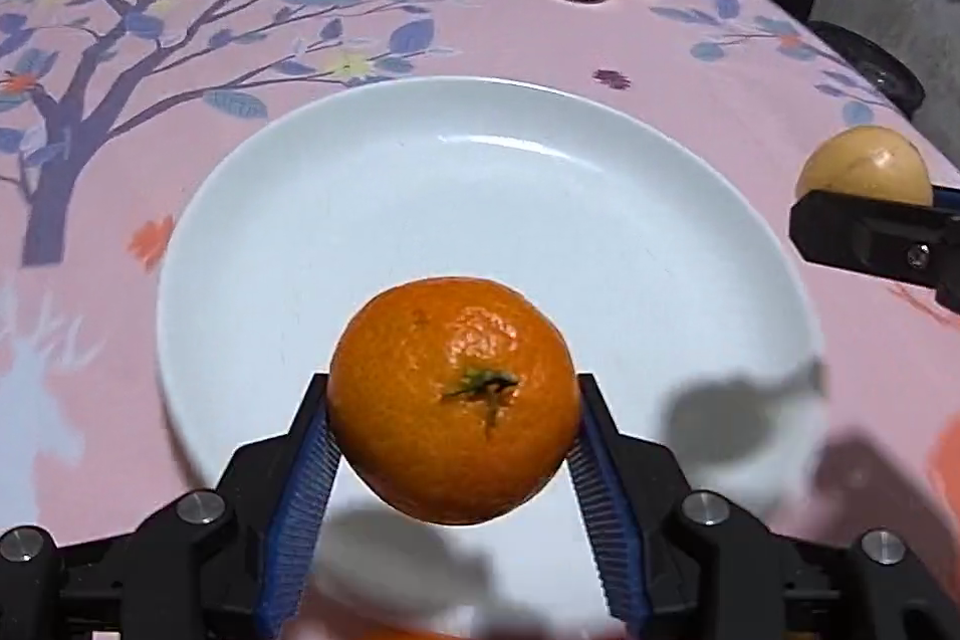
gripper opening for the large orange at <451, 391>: 0.043 m
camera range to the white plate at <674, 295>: 0.263 m
